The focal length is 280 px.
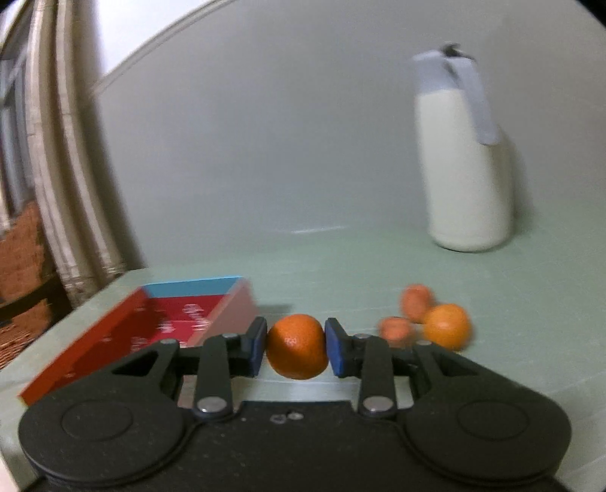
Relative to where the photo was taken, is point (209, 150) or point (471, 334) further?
point (209, 150)

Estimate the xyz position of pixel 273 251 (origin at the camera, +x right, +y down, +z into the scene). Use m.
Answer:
(-0.040, -0.010, 0.510)

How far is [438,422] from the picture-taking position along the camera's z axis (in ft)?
0.153

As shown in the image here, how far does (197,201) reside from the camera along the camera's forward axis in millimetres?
576

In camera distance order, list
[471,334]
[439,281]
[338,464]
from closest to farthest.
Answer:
[338,464], [471,334], [439,281]

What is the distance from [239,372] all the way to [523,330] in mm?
230

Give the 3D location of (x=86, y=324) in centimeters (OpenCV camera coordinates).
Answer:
(-38.1, 12.2, 40.1)

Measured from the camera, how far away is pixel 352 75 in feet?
1.265

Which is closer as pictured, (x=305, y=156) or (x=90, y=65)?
(x=305, y=156)

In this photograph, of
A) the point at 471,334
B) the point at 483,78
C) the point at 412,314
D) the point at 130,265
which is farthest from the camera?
the point at 130,265

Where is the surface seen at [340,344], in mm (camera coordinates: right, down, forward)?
(17, 32, 100)

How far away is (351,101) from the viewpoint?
15.97 inches

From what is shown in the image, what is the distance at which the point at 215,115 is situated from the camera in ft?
1.598

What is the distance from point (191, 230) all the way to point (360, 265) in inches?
16.03

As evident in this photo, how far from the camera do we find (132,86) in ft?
1.684

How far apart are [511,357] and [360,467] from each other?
20.0cm

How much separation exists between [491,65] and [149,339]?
663mm

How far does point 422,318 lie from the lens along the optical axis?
22.7 centimetres

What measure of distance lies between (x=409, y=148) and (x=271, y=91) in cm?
25.8

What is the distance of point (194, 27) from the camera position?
41.6cm

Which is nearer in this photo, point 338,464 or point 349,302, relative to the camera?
point 338,464

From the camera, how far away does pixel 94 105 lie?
1.862 feet

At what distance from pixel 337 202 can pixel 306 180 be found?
67 millimetres
